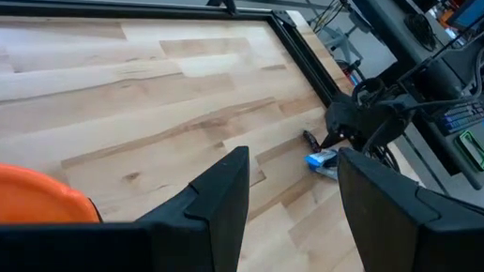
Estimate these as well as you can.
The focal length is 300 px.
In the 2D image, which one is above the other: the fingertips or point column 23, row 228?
The fingertips
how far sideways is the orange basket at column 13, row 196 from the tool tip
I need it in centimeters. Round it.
19 centimeters left
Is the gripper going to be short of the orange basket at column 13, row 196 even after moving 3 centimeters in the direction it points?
Yes
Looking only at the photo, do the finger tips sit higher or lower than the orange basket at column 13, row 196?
Higher
